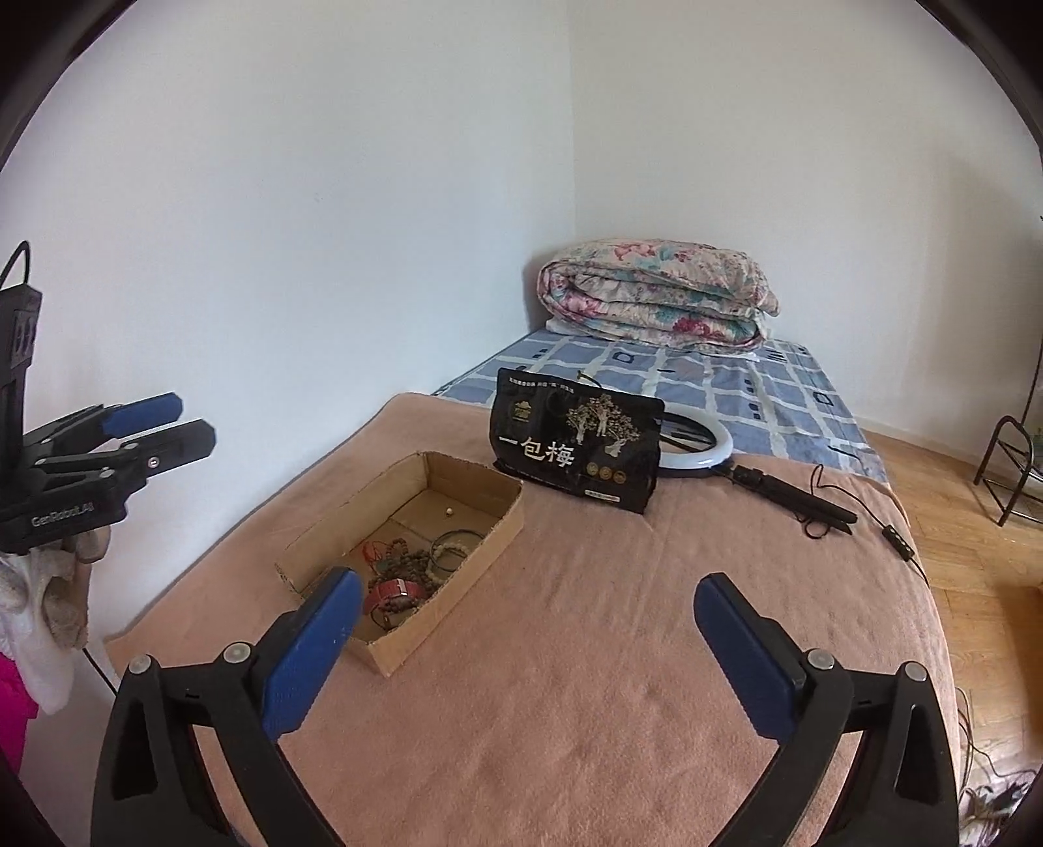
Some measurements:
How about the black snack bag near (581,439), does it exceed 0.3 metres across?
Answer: No
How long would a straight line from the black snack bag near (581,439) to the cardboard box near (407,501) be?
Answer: Approx. 0.245 metres
